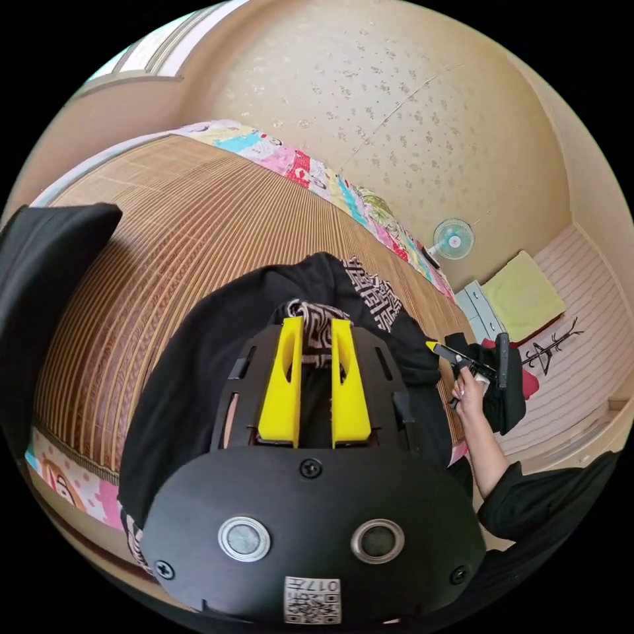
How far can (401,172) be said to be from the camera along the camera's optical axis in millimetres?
1359

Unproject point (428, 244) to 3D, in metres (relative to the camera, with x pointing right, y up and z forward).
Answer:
(1.408, 1.046, 2.034)

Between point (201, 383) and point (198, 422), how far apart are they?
50mm

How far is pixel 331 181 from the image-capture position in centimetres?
121.5

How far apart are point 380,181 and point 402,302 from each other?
5.018ft

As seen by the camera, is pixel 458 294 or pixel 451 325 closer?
pixel 451 325

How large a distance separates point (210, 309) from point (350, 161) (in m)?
1.883

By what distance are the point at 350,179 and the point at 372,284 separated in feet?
5.066

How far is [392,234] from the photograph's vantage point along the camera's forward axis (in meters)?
1.370

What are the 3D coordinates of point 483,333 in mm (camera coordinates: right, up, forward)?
(2426, -120, 2118)

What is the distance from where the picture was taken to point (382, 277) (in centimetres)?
73.3

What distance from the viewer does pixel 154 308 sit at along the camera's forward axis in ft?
0.694

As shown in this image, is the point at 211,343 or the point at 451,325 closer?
the point at 211,343

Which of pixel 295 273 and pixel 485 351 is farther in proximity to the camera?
pixel 485 351

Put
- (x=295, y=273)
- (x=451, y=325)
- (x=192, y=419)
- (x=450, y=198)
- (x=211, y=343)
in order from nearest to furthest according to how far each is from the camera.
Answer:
(x=192, y=419), (x=211, y=343), (x=295, y=273), (x=451, y=325), (x=450, y=198)

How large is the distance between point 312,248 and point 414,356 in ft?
1.441

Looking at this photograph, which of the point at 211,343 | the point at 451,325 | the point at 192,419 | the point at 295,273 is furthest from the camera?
the point at 451,325

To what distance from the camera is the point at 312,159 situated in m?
1.251

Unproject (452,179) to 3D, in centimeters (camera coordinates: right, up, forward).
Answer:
(140.0, 154.2, 129.8)

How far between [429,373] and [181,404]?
0.604m

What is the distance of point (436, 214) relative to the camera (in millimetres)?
1685

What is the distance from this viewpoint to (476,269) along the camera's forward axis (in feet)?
7.443

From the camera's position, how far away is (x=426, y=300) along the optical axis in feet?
3.227
